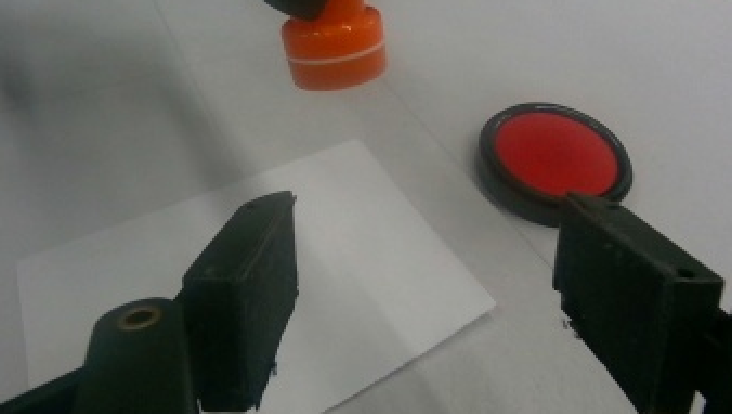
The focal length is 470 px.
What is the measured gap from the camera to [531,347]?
0.164 meters

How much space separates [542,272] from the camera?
0.601 feet

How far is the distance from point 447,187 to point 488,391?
0.291ft

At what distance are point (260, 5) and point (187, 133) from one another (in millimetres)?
121

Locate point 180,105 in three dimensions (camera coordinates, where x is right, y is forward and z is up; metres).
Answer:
(-0.093, 0.238, 0.051)

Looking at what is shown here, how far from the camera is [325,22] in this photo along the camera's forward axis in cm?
10.5

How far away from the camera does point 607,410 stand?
15.1cm

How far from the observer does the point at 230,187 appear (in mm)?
205

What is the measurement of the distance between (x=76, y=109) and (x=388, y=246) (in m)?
0.170

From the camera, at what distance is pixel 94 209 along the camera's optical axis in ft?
0.646

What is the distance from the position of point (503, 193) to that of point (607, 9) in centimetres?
20.6

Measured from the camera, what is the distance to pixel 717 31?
0.996 feet

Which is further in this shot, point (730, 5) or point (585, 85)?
point (730, 5)

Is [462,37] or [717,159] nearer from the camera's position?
[717,159]

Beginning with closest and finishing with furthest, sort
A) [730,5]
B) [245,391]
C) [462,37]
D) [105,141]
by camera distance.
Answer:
[245,391] → [105,141] → [462,37] → [730,5]

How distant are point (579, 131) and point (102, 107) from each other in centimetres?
23.2

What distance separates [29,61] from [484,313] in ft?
0.869

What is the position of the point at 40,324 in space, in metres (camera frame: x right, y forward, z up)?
(-0.112, 0.166, -0.040)

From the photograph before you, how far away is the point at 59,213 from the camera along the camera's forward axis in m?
0.195

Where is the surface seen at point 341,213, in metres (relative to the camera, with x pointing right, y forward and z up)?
(-0.010, 0.198, -0.003)

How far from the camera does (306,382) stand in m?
0.154

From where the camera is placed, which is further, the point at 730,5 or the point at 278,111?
the point at 730,5

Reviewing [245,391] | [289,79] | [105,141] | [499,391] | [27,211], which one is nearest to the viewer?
[245,391]
